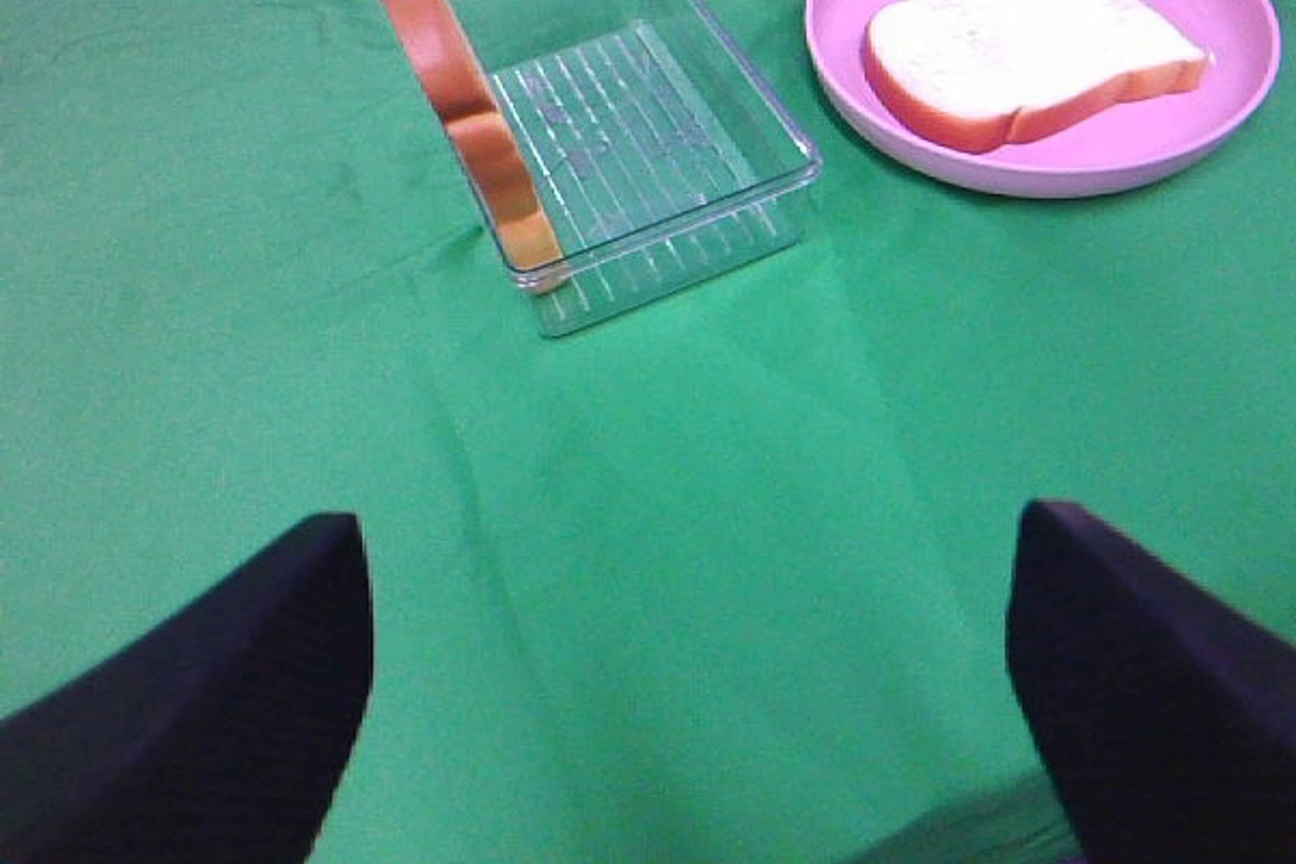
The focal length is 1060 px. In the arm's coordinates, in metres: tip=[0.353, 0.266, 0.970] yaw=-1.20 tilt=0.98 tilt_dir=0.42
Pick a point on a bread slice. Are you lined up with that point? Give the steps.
Bread slice: pixel (1027, 42)
Where the gripper would land if lowered vertically: below the image
Error right in the image ≈ 0.145 m
Error up in the image ≈ 0.338 m
Image right, in the arm's axes = (cos(yaw), sin(yaw)) = (cos(-1.20), sin(-1.20)) = (0.362, -0.932)
Image up, in the arm's axes = (-sin(yaw), cos(yaw)) = (0.932, 0.362)
Move = error right · image right + error up · image up = 0.145 · (0.362, -0.932) + 0.338 · (0.932, 0.362) = (0.368, -0.013) m
New position = tip + move = (0.353, 0.266) + (0.368, -0.013) = (0.721, 0.253) m
Length of the move = √(0.368² + (-0.013)²) = 0.368 m
Lined up (within 0.02 m)? 0.368 ≥ 0.02, so no
